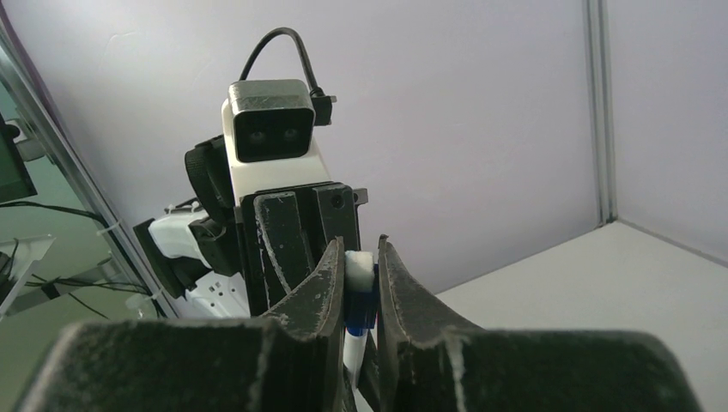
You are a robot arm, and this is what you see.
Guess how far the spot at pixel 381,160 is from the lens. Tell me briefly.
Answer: Looks like 763 mm.
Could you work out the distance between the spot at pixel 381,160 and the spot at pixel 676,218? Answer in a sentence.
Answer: It's about 614 mm.
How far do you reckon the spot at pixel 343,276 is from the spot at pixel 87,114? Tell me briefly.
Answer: Just about 713 mm.
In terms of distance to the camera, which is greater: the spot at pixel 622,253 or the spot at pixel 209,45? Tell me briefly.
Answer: The spot at pixel 622,253, by depth.
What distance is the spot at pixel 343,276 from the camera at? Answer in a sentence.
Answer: Its depth is about 103 mm.
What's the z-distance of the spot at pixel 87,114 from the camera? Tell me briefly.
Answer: Roughly 616 mm from the viewpoint.
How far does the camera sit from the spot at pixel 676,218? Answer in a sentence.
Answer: It's roughly 748 mm from the lens.
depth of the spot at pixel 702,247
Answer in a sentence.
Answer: I'd say 712 mm.
